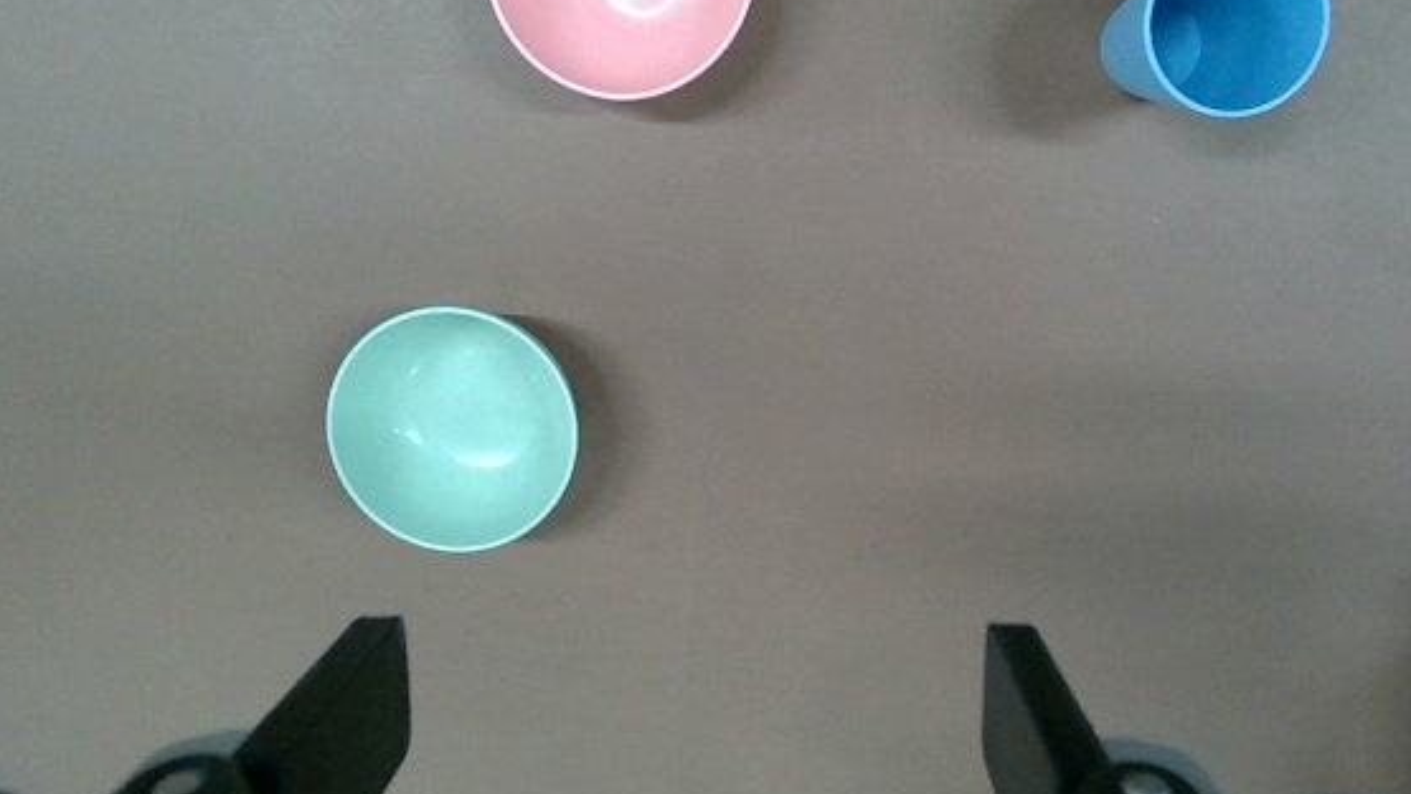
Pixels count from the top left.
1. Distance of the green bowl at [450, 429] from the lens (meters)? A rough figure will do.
0.57 meters
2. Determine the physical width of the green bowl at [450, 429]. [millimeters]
133 millimeters
